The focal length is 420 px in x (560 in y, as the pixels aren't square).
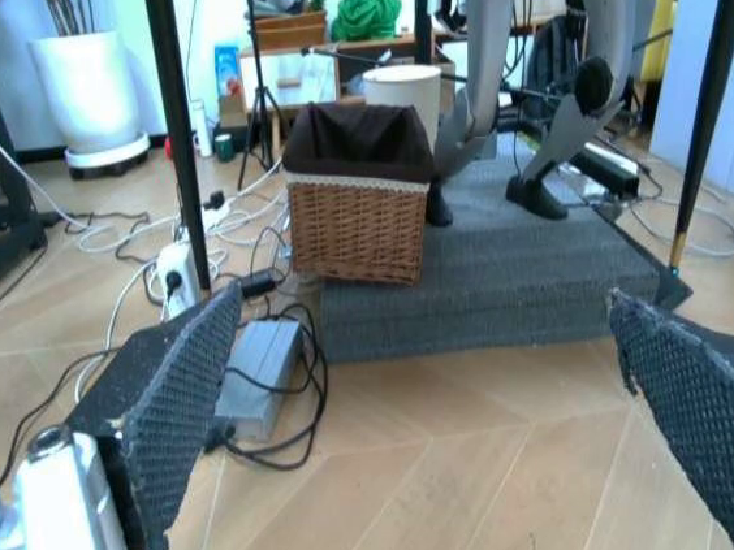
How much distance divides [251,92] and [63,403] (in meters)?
1.58

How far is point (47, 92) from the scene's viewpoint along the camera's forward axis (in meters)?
2.04

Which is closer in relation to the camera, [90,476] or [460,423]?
[90,476]

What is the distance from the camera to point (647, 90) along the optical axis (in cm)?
197.6

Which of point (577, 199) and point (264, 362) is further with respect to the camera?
point (577, 199)

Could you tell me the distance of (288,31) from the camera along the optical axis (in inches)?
83.16

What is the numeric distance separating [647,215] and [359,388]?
3.839 ft

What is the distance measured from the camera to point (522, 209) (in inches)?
48.55

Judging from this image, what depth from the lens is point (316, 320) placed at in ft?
3.63

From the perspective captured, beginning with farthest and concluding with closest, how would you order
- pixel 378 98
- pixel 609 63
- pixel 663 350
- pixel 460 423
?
pixel 378 98 > pixel 609 63 > pixel 460 423 > pixel 663 350

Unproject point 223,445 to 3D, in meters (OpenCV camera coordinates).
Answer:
(-0.283, 0.252, 0.831)

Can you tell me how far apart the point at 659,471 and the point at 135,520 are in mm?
866

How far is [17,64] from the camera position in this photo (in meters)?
2.36

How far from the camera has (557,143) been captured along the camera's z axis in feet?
3.63

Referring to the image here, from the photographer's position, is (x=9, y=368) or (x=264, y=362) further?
(x=9, y=368)

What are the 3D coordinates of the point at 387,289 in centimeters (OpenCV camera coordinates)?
(4.8, 2.4, 97.6)

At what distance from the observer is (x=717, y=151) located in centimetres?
156.0

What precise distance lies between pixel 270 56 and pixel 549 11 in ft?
4.92

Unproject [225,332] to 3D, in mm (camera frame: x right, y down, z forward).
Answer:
(-39, 12, 118)

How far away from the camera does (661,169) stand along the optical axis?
1.72m

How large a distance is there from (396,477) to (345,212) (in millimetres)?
424

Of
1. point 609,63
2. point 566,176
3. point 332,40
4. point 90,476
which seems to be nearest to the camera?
point 90,476

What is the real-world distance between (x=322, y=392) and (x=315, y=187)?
1.080 feet
